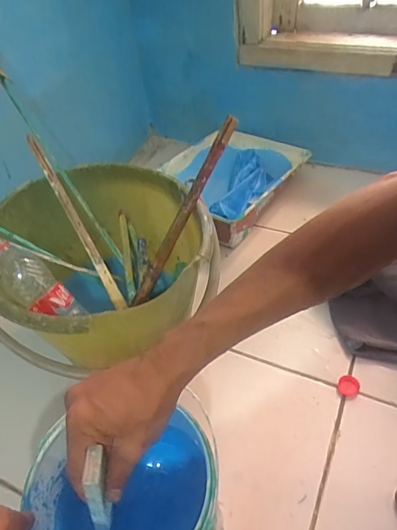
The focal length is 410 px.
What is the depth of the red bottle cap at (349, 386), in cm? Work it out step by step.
Endpoints: (348, 374), (348, 398)
Physical size ≈ 3.5 cm
Size in the image = 398 - 374 = 24 px
Depth = focal length × physical size / size in the image = 410 × 3.5 / 24 = 59.8 cm
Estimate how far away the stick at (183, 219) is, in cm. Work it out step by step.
Endpoints: (234, 117), (137, 305)
Physical size ≈ 29.4 cm
Size in the image = √((234 - 137)² + (305 - 117)²) = 212 px
Depth = focal length × physical size / size in the image = 410 × 29.4 / 212 = 56.9 cm
